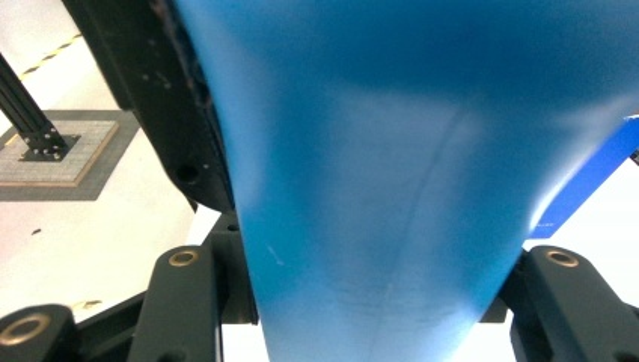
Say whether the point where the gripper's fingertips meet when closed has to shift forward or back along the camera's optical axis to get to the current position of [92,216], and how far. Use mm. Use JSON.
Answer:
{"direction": "forward", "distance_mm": 263}

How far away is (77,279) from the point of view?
0.321m

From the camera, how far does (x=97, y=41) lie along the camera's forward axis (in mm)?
51

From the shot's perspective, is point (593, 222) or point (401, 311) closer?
point (401, 311)

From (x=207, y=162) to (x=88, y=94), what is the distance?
593mm

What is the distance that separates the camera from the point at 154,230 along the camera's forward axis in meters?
0.362

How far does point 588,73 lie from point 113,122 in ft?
1.850

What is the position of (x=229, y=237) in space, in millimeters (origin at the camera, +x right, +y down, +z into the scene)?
(-22, 14, 80)

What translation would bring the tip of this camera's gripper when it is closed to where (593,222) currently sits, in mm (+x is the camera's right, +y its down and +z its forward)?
(334, 46, 295)

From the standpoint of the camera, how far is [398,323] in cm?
7.1

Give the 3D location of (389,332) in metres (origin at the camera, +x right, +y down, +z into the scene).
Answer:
(0.016, 0.034, 0.073)

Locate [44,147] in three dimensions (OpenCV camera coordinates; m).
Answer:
(-0.355, -0.043, 0.420)

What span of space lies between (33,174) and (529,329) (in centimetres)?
51.4

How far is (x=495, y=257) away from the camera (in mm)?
61

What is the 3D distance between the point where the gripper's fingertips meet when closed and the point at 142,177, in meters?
0.384

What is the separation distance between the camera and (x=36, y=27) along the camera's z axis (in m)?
0.647

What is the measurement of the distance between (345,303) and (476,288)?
27 mm

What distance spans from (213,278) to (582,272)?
0.077 m

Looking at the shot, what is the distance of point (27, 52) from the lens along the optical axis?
1.896ft

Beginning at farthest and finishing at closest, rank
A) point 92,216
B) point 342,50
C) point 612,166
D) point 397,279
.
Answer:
point 92,216 → point 612,166 → point 397,279 → point 342,50

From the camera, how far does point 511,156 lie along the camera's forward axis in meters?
0.045

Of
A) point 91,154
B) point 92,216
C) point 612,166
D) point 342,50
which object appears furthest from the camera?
point 91,154

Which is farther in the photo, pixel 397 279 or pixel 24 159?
pixel 24 159

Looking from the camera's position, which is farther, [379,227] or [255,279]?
[255,279]

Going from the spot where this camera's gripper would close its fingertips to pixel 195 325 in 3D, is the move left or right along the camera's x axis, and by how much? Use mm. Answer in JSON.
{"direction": "left", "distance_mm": 29}

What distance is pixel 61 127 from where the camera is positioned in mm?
458
